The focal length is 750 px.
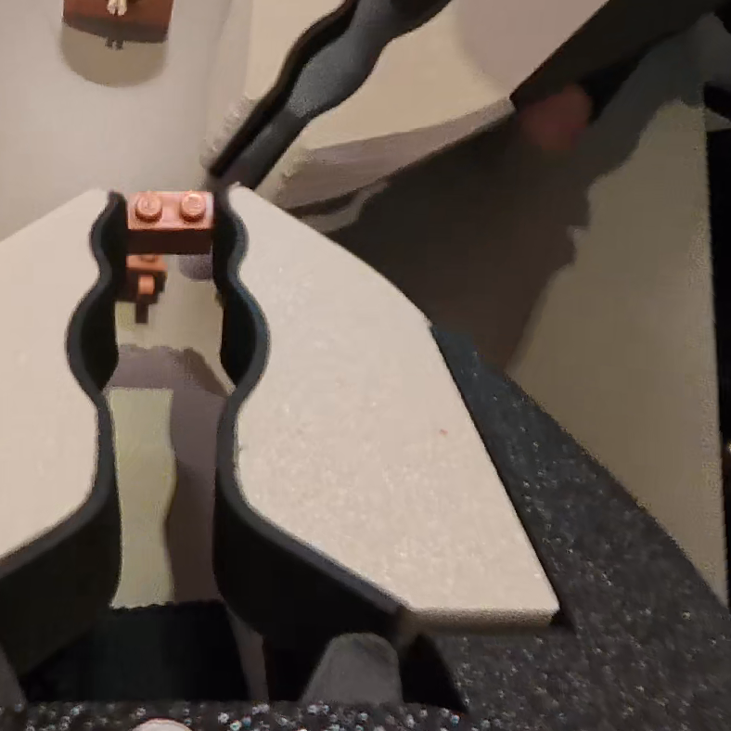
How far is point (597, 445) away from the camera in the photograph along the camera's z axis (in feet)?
0.689

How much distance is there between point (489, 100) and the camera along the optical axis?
148 mm

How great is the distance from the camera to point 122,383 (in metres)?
0.166

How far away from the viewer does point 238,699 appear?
158 millimetres

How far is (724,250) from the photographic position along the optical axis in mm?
277
